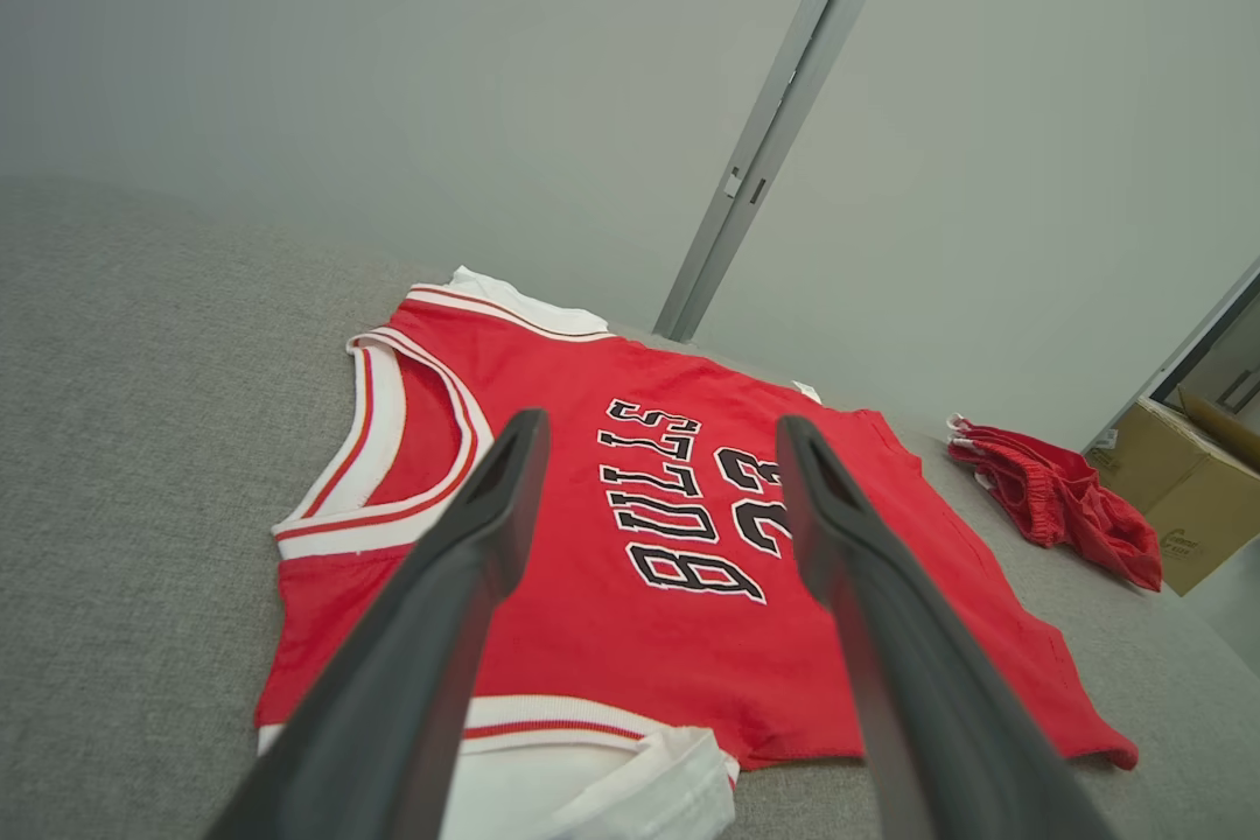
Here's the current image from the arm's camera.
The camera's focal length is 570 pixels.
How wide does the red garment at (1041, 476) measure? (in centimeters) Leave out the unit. 7.7
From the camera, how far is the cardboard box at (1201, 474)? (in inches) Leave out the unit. 38.1
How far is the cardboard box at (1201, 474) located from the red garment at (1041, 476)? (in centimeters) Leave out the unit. 86.5
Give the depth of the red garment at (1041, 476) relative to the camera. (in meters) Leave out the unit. 0.433
